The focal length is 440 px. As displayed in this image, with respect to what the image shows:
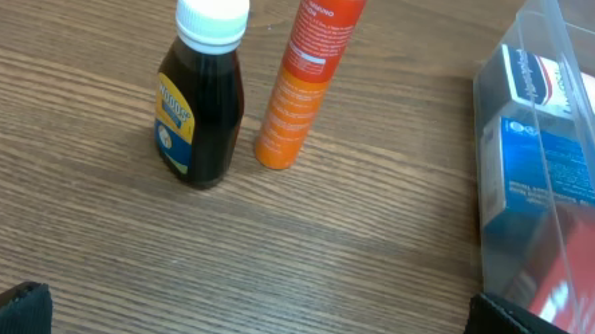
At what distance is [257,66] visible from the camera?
32.7 cm

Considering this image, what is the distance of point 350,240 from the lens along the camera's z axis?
0.841ft

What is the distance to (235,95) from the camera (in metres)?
0.205

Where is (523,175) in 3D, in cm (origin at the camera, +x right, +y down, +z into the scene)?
(13.8, 0.5, 28.0)

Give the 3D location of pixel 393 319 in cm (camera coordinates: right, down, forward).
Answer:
(4.9, 8.0, 23.4)

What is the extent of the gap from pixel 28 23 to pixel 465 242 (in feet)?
1.079

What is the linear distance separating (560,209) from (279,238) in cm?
15.8

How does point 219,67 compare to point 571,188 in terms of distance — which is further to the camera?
point 571,188

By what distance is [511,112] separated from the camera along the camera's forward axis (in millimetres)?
313

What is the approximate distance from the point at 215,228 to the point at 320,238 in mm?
61

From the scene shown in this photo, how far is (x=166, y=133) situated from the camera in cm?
22.7

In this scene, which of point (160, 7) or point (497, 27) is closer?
point (160, 7)

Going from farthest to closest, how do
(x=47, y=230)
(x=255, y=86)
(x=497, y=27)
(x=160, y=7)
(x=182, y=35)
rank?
1. (x=497, y=27)
2. (x=160, y=7)
3. (x=255, y=86)
4. (x=47, y=230)
5. (x=182, y=35)

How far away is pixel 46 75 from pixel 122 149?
0.256ft

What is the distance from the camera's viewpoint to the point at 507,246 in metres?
0.259

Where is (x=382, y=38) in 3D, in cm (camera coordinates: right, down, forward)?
(7.5, -11.5, 39.4)

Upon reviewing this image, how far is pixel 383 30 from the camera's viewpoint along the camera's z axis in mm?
405

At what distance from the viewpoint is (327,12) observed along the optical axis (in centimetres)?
18.5

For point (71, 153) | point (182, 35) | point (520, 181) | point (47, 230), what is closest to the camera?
point (182, 35)

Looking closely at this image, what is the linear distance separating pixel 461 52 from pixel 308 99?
0.249 m

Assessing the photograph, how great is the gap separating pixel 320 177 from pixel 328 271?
0.205 ft

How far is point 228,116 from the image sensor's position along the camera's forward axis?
208 mm

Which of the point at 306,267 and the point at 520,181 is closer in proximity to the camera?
the point at 306,267
